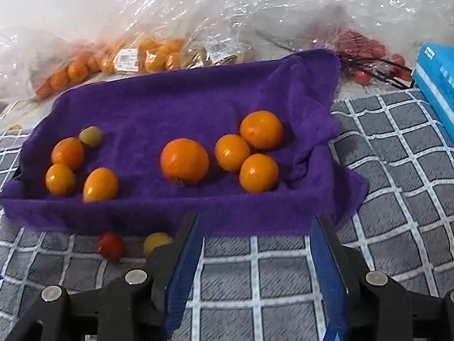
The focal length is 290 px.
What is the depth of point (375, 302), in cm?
6.7
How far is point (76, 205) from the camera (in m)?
0.21
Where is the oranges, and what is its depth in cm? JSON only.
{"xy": [185, 160], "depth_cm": 24.0}
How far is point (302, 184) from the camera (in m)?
0.24
